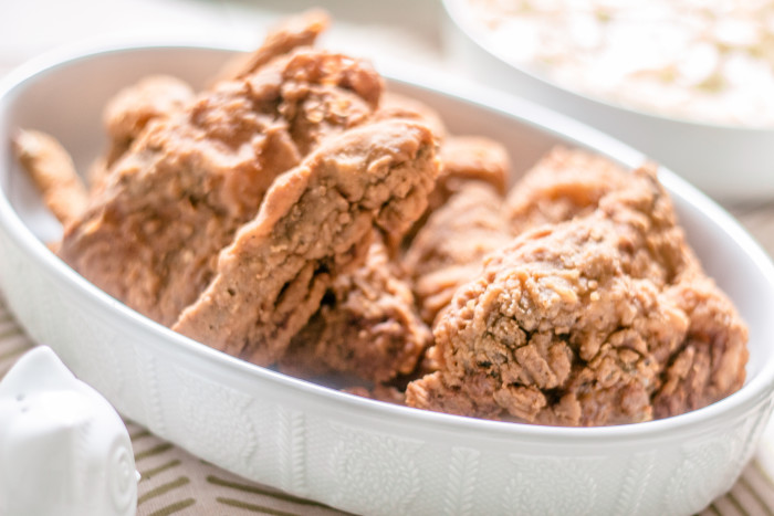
please estimate depth for the fried chicken piece located at x=589, y=325
A) 129 cm
B) 71 cm
C) 39 cm
=> C
How far away does the surface at x=161, y=423 sit from the point where this was shot?
A) 22 cm
B) 41 cm
=> B
depth from camera for the surface at x=255, y=421
A) 39 cm
B) 62 cm
C) 24 cm
=> A
Distance of the surface at x=682, y=281 from the lens?
A) 72 cm
B) 43 cm
C) 118 cm
D) 194 cm
=> B
What's the 3D distance the fried chicken piece located at x=589, y=325 to the surface at x=161, y=423?
A) 99 cm
B) 27 cm
C) 52 cm
D) 14 cm
=> D
The surface at x=682, y=281 to the surface at x=255, y=421, how far?
A) 15 cm
B) 27 cm
=> A
